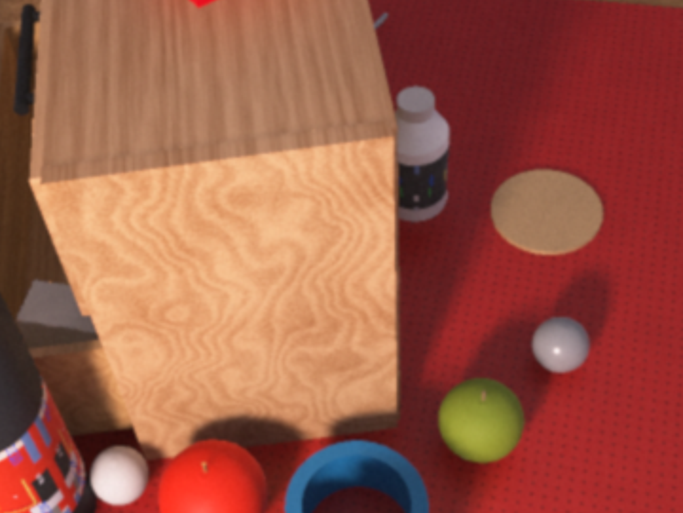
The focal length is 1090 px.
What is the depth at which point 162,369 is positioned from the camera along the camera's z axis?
0.742 metres

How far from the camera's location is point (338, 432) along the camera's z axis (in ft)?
2.745

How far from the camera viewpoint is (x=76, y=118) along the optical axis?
0.623 meters

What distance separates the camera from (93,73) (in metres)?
0.647

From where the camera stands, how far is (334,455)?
2.544 ft

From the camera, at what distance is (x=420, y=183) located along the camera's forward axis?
93.5 centimetres

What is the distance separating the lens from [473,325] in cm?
89.9
